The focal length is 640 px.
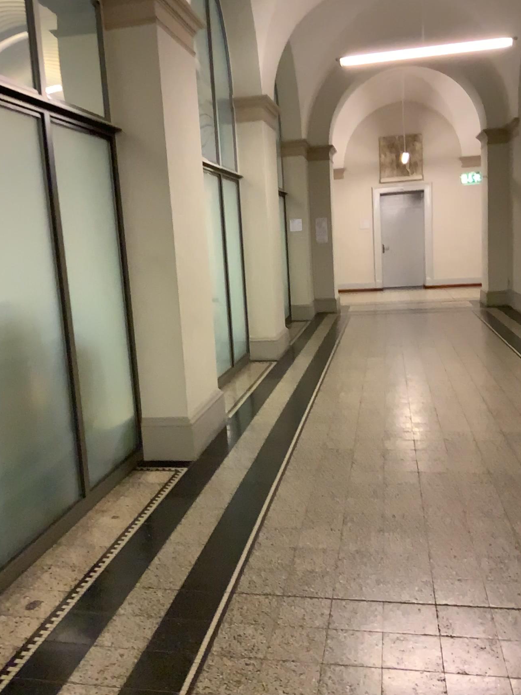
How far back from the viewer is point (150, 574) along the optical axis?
9.18 feet

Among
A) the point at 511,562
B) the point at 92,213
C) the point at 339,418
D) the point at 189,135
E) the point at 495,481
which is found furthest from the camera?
the point at 339,418

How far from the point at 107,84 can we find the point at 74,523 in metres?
2.64

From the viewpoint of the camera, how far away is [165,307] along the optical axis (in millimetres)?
4173

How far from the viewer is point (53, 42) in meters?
3.91

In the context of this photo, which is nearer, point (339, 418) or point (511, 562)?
point (511, 562)

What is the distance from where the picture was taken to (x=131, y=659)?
7.39ft

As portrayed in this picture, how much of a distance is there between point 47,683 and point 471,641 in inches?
57.0

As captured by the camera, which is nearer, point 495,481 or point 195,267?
point 495,481

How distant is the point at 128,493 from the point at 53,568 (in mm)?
898

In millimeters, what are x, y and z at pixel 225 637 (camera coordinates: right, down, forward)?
(-128, 1052, 2348)

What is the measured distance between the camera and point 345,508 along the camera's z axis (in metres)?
3.36

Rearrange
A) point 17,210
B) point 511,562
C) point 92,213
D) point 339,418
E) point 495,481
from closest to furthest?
point 511,562 < point 17,210 < point 495,481 < point 92,213 < point 339,418

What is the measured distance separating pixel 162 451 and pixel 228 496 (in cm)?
82

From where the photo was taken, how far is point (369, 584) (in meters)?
2.63

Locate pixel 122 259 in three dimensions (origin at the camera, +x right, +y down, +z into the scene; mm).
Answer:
(-907, -584, 4201)

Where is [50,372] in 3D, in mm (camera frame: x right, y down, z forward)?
(-1072, 131, 3268)

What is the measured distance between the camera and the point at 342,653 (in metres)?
2.23

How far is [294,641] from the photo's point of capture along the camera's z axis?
231 centimetres

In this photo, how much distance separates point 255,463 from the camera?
13.5 ft

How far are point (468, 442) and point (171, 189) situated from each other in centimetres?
255

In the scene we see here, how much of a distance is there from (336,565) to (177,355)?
1903mm
